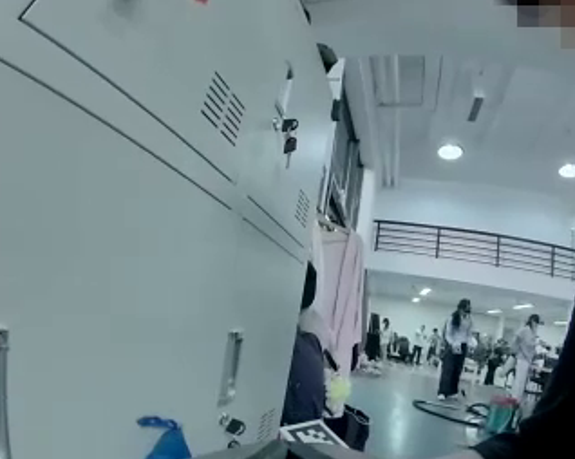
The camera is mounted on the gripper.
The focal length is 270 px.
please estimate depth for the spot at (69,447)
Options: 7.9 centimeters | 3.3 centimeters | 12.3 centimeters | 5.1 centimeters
12.3 centimeters
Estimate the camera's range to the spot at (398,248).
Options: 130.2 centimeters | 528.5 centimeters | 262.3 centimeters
528.5 centimeters
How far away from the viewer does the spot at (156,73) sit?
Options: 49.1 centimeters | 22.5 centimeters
22.5 centimeters
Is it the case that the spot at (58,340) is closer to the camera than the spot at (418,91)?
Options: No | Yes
Yes
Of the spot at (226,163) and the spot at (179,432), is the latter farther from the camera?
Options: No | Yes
No
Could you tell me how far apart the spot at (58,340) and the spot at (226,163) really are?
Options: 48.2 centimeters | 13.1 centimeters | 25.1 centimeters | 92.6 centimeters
25.1 centimeters
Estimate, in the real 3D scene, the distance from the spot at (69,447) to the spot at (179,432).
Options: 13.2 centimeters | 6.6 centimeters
13.2 centimeters
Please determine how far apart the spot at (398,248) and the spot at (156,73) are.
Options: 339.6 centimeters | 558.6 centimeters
558.6 centimeters
